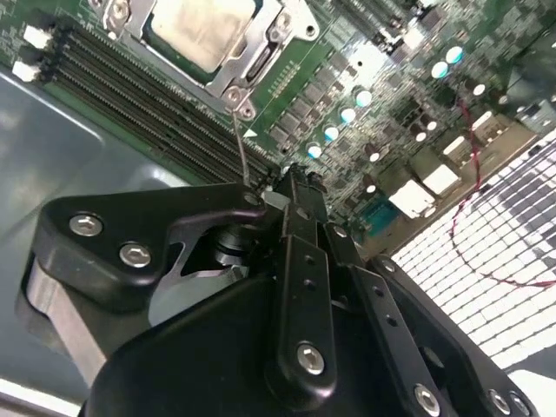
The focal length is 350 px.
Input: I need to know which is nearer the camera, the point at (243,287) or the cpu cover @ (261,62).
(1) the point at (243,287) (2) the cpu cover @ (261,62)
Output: 1
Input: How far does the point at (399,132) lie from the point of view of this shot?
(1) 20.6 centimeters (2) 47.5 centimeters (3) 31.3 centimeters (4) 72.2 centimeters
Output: 1
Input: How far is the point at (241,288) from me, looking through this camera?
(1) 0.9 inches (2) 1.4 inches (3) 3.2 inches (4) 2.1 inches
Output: 3
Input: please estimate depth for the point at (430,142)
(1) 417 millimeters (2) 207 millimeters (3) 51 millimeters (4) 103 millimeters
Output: 2
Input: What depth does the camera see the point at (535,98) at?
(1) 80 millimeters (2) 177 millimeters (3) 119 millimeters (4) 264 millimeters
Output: 2
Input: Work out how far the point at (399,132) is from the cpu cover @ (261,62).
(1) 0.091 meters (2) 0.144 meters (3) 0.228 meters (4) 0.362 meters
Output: 1
